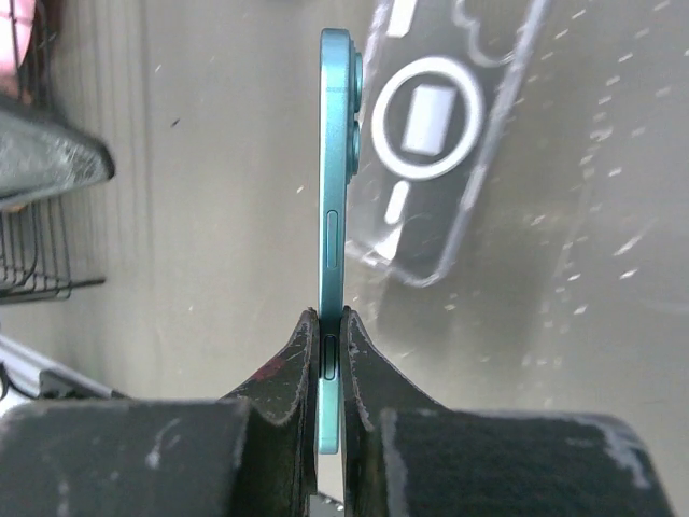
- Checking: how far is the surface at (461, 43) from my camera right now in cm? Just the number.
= 19.0
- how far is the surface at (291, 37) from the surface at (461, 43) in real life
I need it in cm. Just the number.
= 10.5
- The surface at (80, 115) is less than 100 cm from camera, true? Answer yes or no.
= yes
